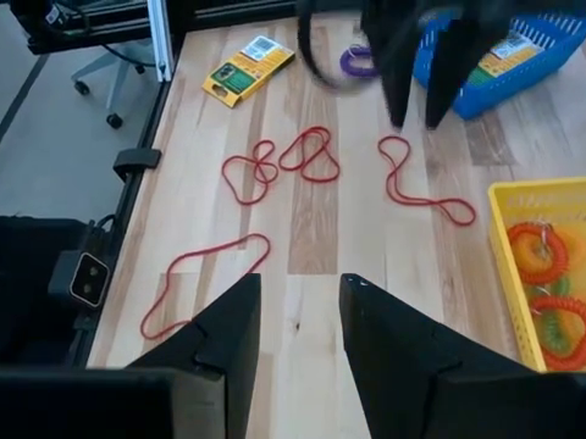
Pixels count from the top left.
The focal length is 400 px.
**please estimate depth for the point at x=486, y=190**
It's 39.0 cm away.

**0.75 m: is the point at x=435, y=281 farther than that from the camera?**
no

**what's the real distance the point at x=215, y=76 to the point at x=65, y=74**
approx 197.5 cm

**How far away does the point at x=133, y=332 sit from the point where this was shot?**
36.7 cm or so.

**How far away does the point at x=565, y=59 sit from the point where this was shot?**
Around 41.7 cm.

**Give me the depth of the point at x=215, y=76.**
Somewhere near 52.5 cm.

